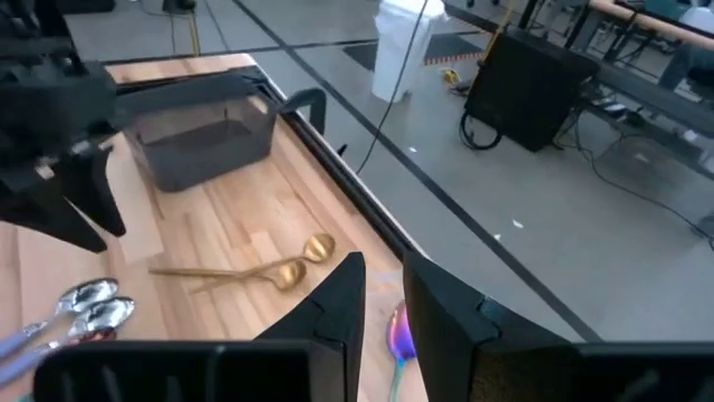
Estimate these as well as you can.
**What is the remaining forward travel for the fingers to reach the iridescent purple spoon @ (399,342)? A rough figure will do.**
~20 centimetres

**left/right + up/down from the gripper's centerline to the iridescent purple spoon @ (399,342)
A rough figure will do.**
right: 4 centimetres and down: 20 centimetres

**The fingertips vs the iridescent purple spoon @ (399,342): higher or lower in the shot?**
higher

